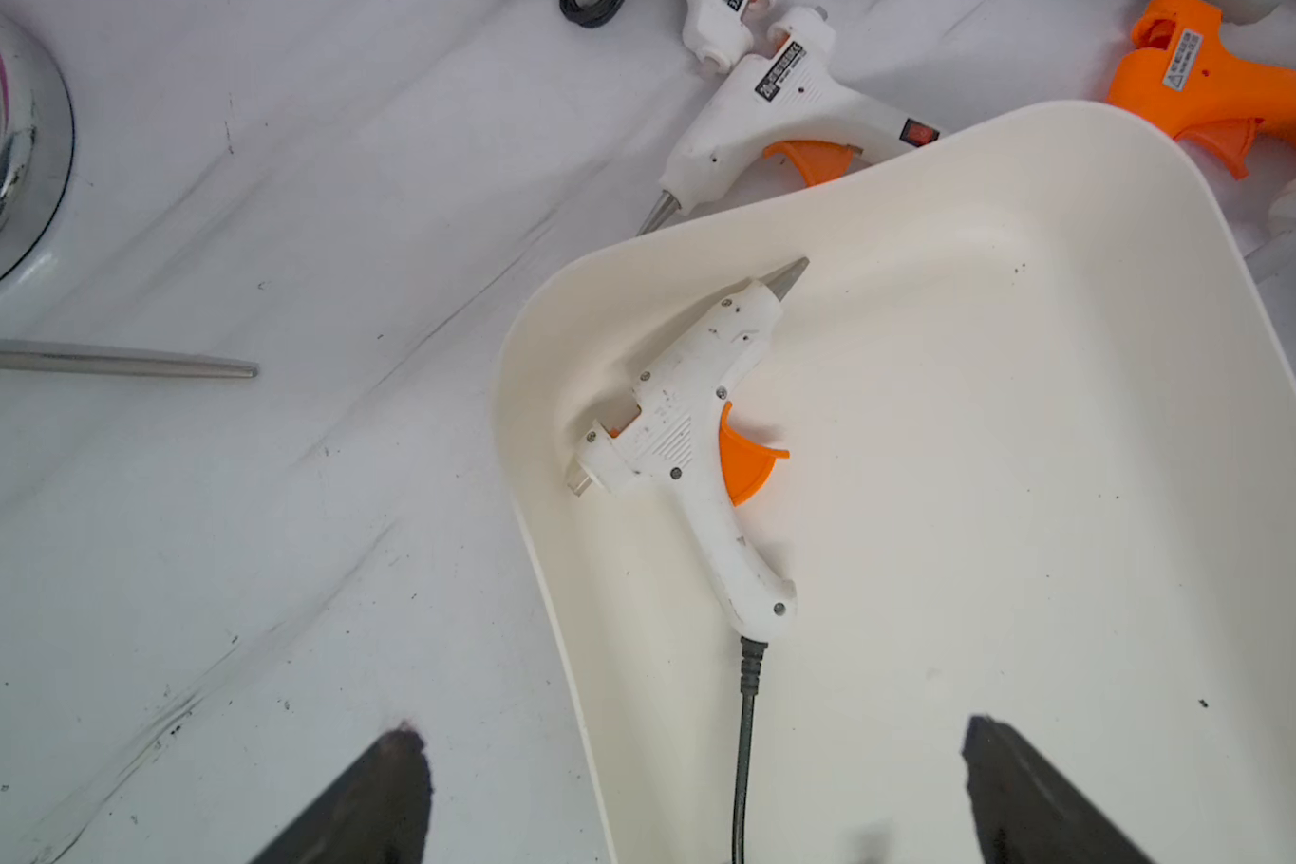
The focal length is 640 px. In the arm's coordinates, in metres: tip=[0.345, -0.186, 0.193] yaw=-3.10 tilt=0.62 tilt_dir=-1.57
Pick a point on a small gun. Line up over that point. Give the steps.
Small gun: at (685, 421)
Going straight down, the gripper lands at: (663, 586)
Offset right in the image: about 0.008 m
Offset up in the image: about 0.063 m
Image right, in the arm's axes = (cos(yaw), sin(yaw)) = (cos(-3.10), sin(-3.10)) = (-0.999, -0.042)
Image up, in the arm's axes = (-sin(yaw), cos(yaw)) = (0.042, -0.999)
Move = offset right * image right + offset up * image up = 0.008 * (-0.999, -0.042) + 0.063 * (0.042, -0.999) = (-0.005, -0.063) m
Target = tip + move = (0.345, -0.186) + (-0.005, -0.063) = (0.340, -0.249) m
Distance to move = sqrt((-0.005)^2 + (-0.063)^2) = 0.063 m
Lined up already (within 0.02 m)? 0.063 >= 0.02, so no
